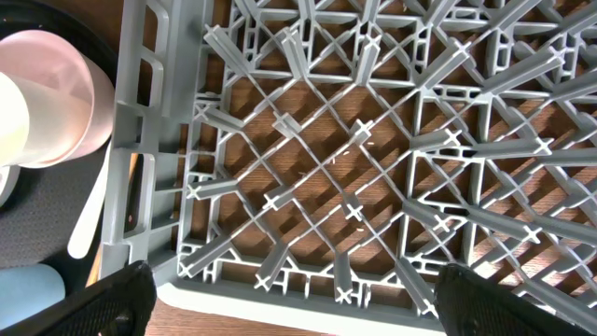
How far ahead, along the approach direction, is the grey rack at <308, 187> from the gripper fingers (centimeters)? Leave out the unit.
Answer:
17.9
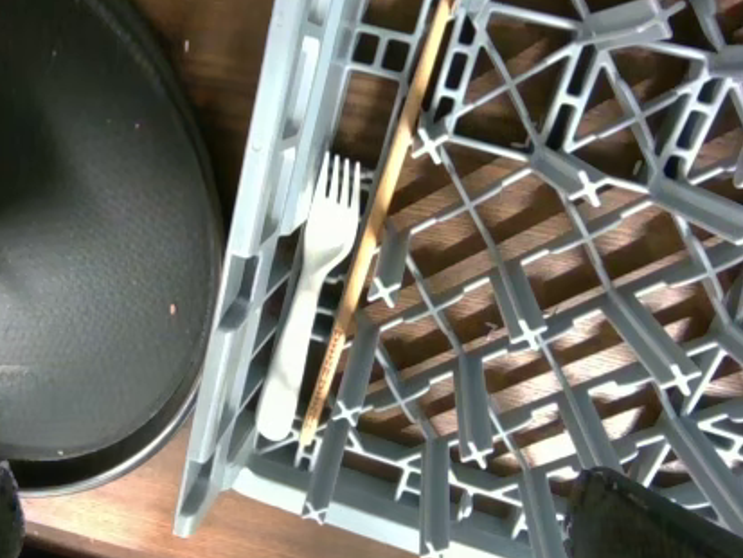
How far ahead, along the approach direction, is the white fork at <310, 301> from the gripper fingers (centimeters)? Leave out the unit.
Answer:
18.8
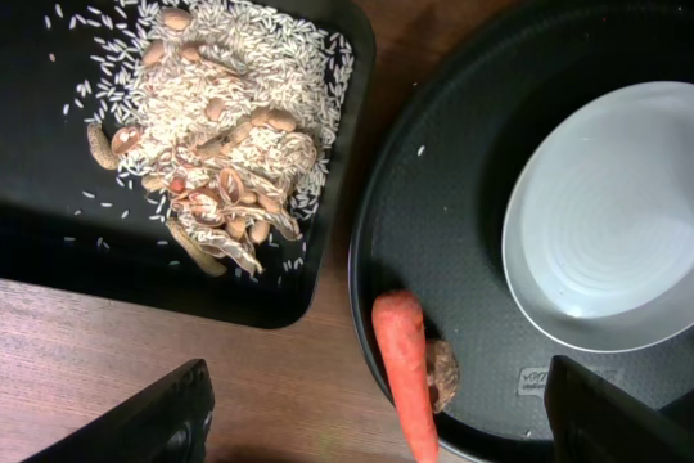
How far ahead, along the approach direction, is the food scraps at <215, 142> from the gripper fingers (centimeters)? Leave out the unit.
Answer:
16.4
